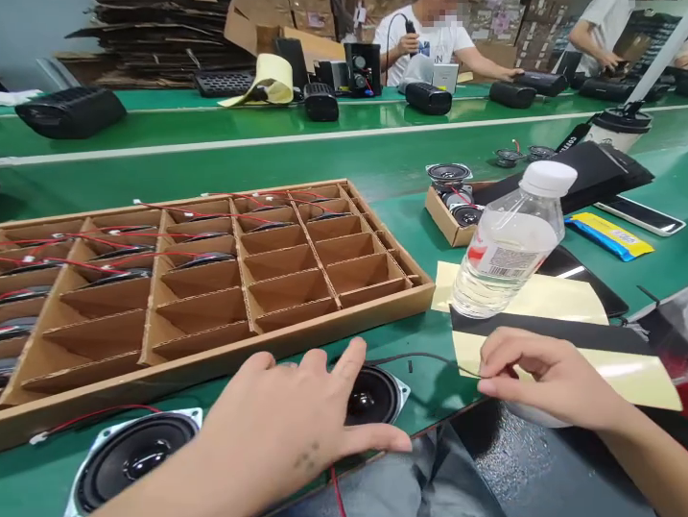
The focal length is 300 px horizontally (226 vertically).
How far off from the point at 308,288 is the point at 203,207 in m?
0.203

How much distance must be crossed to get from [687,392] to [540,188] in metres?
0.711

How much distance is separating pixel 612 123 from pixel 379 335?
579 mm

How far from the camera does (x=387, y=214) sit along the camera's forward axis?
0.488 meters

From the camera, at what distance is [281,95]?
105.2cm

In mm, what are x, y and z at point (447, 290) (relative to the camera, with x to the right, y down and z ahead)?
(127, 53, 355)

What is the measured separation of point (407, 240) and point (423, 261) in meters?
0.050

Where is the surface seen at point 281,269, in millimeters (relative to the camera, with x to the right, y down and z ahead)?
(-67, 15, 368)

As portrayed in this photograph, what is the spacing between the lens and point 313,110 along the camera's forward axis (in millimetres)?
888

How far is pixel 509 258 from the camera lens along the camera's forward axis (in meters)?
0.216

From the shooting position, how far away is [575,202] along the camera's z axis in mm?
326

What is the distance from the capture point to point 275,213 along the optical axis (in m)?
0.411

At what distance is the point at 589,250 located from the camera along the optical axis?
1.322 ft

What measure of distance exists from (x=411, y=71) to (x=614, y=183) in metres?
1.316

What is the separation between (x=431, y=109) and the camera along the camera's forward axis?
951 millimetres

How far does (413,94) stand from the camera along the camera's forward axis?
3.361ft

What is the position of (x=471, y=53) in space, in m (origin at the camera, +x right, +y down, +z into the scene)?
(0.650, -1.423, 1.349)

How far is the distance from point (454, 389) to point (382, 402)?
0.235ft
